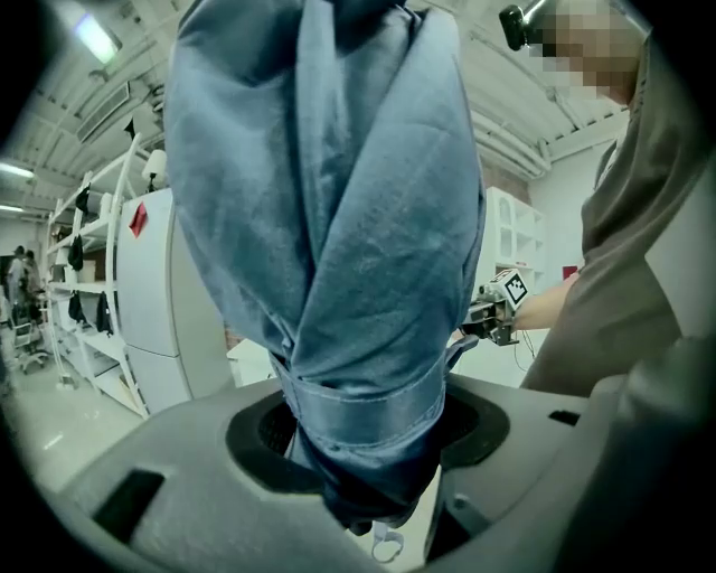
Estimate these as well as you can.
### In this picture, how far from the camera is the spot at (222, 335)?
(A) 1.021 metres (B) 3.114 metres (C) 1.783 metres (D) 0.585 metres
A

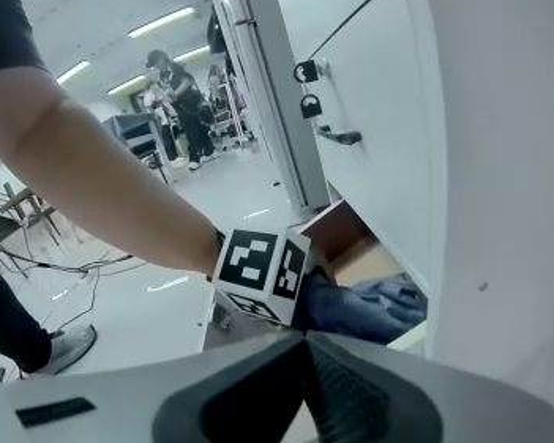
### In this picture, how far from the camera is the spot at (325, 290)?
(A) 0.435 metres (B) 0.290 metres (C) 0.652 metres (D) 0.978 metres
B

